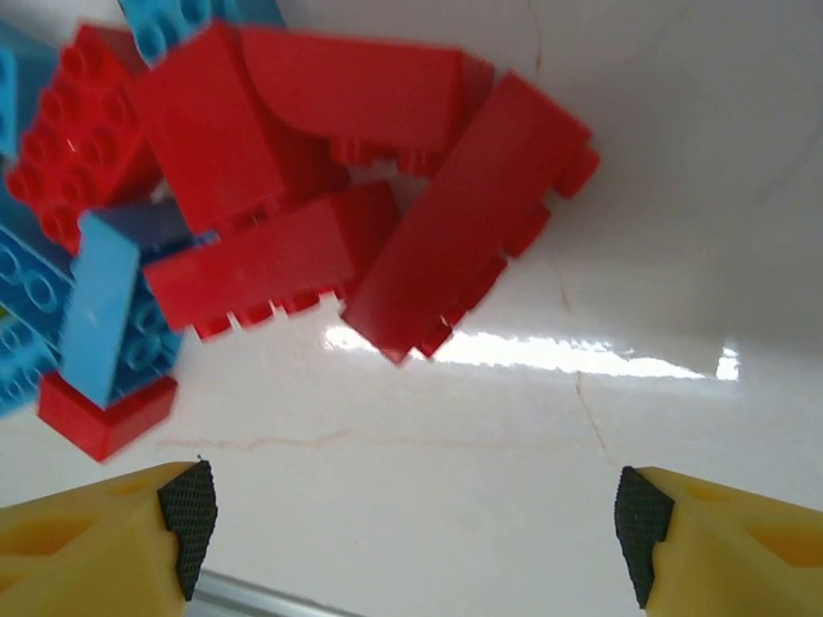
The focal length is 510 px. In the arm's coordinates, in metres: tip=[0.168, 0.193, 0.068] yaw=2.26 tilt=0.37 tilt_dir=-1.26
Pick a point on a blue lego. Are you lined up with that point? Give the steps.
Blue lego: at (121, 346)
Where the gripper would land: (482, 365)
Gap right in the image ~ -0.111 m
Gap up in the image ~ -0.001 m
Image right, in the arm's axes = (cos(yaw), sin(yaw)) = (cos(2.26), sin(2.26)) = (-0.636, 0.772)
Image up, in the arm's axes = (-sin(yaw), cos(yaw)) = (-0.772, -0.636)
Move = gap right * image right + gap up * image up = -0.111 * (-0.636, 0.772) + (-0.001) * (-0.772, -0.636) = (0.071, -0.085) m
New position = tip + move = (0.168, 0.193) + (0.071, -0.085) = (0.239, 0.108) m
Distance to move = sqrt(0.071**2 + (-0.085)**2) = 0.111 m
Lined up (within 0.02 m)? 0.111 >= 0.02, so no
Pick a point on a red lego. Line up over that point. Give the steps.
Red lego: at (479, 212)
Where the gripper would land: (482, 365)
Gap right in the image ~ 0.003 m
Gap up in the image ~ 0.048 m
Image right, in the arm's axes = (cos(yaw), sin(yaw)) = (cos(2.26), sin(2.26)) = (-0.636, 0.772)
Image up, in the arm's axes = (-sin(yaw), cos(yaw)) = (-0.772, -0.636)
Move = gap right * image right + gap up * image up = 0.003 * (-0.636, 0.772) + 0.048 * (-0.772, -0.636) = (-0.039, -0.028) m
New position = tip + move = (0.168, 0.193) + (-0.039, -0.028) = (0.129, 0.165) m
Distance to move = sqrt((-0.039)**2 + (-0.028)**2) = 0.048 m
Lined up to begin with (within 0.02 m)? 0.048 >= 0.02, so no
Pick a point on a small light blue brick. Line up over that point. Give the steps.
Small light blue brick: at (27, 58)
Where the gripper would land: (482, 365)
Gap right in the image ~ -0.136 m
Gap up in the image ~ 0.083 m
Image right, in the arm's axes = (cos(yaw), sin(yaw)) = (cos(2.26), sin(2.26)) = (-0.636, 0.772)
Image up, in the arm's axes = (-sin(yaw), cos(yaw)) = (-0.772, -0.636)
Move = gap right * image right + gap up * image up = -0.136 * (-0.636, 0.772) + 0.083 * (-0.772, -0.636) = (0.022, -0.158) m
New position = tip + move = (0.168, 0.193) + (0.022, -0.158) = (0.190, 0.035) m
Distance to move = sqrt(0.022**2 + (-0.158)**2) = 0.160 m
Lined up to begin with (within 0.02 m)? 0.160 >= 0.02, so no
